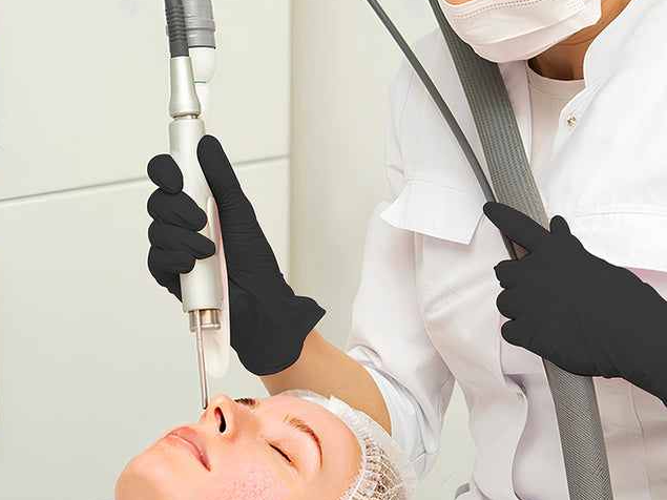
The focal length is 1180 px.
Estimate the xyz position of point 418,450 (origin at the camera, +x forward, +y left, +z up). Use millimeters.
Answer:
(1482, -107, -251)

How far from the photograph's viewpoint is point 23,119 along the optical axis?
6.73 ft

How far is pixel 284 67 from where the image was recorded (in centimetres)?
247

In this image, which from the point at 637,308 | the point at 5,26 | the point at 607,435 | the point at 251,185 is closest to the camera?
the point at 637,308

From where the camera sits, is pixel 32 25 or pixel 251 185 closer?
pixel 32 25

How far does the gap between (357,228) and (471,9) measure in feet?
4.45

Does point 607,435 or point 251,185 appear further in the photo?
point 251,185

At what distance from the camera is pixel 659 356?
1.06m

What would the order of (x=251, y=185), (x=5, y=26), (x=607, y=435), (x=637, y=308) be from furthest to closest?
(x=251, y=185) → (x=5, y=26) → (x=607, y=435) → (x=637, y=308)

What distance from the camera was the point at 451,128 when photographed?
1.33m

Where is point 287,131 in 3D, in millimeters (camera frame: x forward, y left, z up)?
(2513, 97, 249)

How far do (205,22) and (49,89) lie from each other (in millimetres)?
961

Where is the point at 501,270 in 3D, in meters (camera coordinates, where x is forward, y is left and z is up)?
(1.15, -0.16, -0.02)

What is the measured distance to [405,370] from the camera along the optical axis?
144cm

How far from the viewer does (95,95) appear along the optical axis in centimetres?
216

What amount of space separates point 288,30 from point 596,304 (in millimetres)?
1507

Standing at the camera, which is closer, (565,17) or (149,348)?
(565,17)

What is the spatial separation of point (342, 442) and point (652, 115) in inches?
19.0

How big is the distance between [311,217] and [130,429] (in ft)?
1.99

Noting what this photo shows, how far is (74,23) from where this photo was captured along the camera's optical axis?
2102 millimetres

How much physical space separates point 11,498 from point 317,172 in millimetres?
913

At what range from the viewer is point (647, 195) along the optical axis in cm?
120

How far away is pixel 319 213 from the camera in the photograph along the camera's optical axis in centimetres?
258
